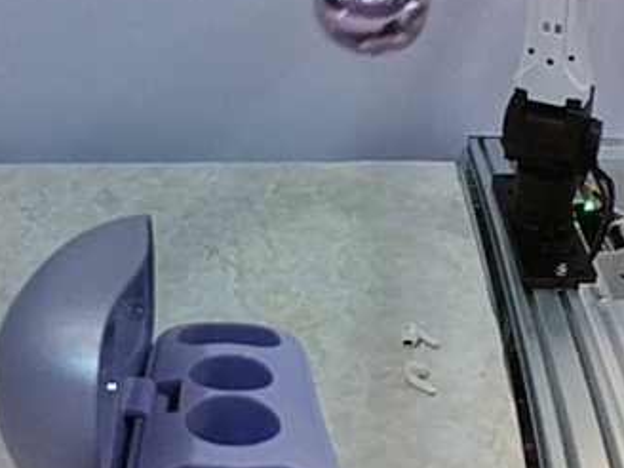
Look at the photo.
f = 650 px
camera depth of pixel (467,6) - 71.4 cm
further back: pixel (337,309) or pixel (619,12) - pixel (619,12)
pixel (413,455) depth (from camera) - 39.9 cm
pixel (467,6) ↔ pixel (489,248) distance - 29.6 cm
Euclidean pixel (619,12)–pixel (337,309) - 50.5 cm
